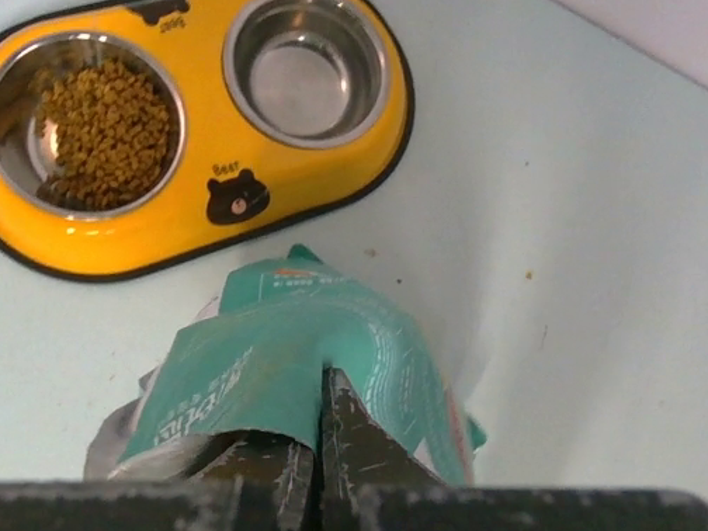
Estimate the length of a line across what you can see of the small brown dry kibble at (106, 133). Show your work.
True size ~ 9.2 cm
Edge pixels: (56, 155), (167, 108)
Size in the image = sqrt((167 - 56)**2 + (155 - 108)**2) = 121 px
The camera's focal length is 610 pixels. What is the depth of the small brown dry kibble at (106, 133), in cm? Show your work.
Depth = focal length * true size / size in the image = 610 * 9.2 / 121 = 46.4 cm
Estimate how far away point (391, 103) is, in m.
0.491
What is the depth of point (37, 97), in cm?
45.5
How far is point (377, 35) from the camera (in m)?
0.490
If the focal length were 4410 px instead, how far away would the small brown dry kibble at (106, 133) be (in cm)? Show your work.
Depth = focal length * true size / size in the image = 4410 * 9.2 / 121 = 335.3 cm
